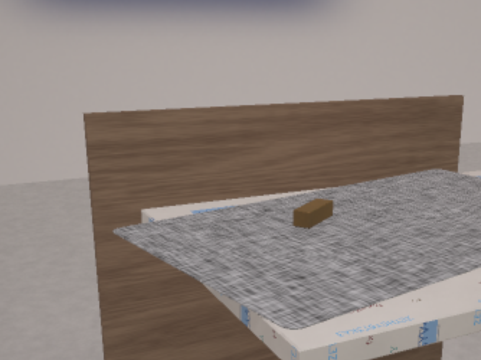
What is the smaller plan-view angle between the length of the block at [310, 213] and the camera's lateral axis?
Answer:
58°.
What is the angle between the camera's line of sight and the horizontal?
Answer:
13°.
